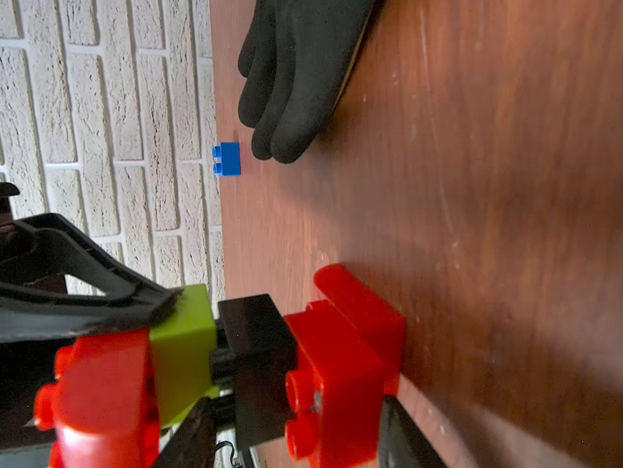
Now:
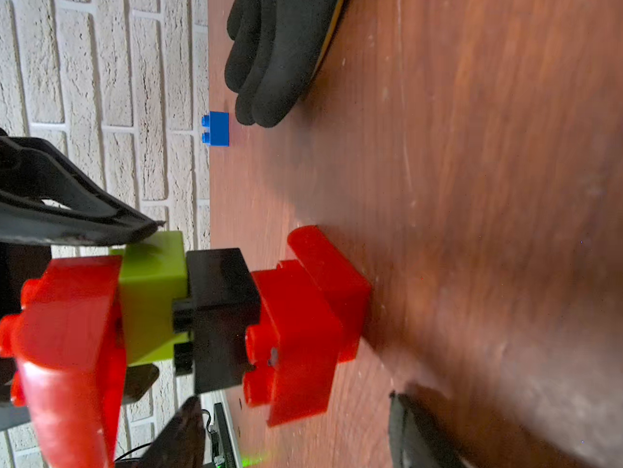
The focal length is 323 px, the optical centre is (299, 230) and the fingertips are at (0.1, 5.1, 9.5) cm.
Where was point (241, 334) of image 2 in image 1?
[281, 381]
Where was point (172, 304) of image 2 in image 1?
[209, 357]
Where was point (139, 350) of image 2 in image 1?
[175, 405]
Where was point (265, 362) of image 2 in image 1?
[309, 409]
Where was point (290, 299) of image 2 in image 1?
[328, 342]
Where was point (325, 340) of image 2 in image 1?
[368, 382]
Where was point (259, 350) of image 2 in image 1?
[302, 397]
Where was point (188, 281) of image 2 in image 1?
[220, 332]
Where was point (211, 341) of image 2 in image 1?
[250, 390]
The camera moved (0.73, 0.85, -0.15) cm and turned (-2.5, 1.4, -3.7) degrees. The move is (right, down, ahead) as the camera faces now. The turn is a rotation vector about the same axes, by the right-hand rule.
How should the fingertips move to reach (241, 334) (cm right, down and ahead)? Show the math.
Same point in image 1: (281, 381)
Lens distortion: small
Without the rotation = (281, 381) rotated by (2.5, -1.4, 3.7) degrees = (264, 363)
Shift in y = 363 - 334 = 29 px
Pixels from centre = 363 - 230 = 133 px
Depth = (focal length · move down - pixels from centre · move ahead) / shift = (323 · 0.85 - 133 · (-0.15)) / 29 = (274.55 - (-19.95)) / 29 = 294.5 / 29 = 10.2 cm
Right of the camera ≈ -1.8 cm
Down from the camera ≈ 3.0 cm
From the fingertips = (right, down, depth) - fingertips = (-1.8, 3.0, 10.2) - (0.1, 5.1, 9.5) = (-1.9, -2.1, 0.7) cm
Between the fingers? maybe
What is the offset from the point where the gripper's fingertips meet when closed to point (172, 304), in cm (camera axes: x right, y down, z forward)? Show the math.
Same point in image 1: (209, 357)
Lens distortion: small, but non-square pixels can throw off triangulation
Depth ≈ 10.2 cm
Right of the camera = (x - centre x) · depth / focal length = (172 - 299) · 10.2 / 323 = -4.0 cm
Down from the camera = (y - centre y) · depth / focal length = (304 - 230) · 10.2 / 323 = 2.3 cm
From the fingertips = (right, down, depth) - fingertips = (-4.0, 2.3, 10.2) - (0.1, 5.1, 9.5) = (-4.1, -2.8, 0.7) cm
Between the fingers? no
